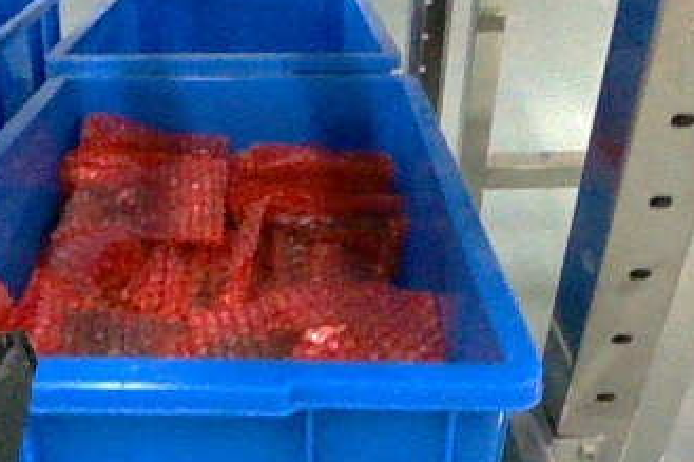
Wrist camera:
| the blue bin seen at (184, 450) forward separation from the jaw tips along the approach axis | 0.199 metres |
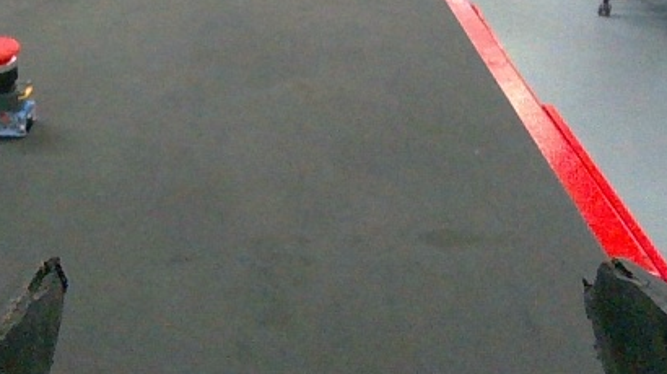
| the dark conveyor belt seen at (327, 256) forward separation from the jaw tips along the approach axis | 0.248 metres |
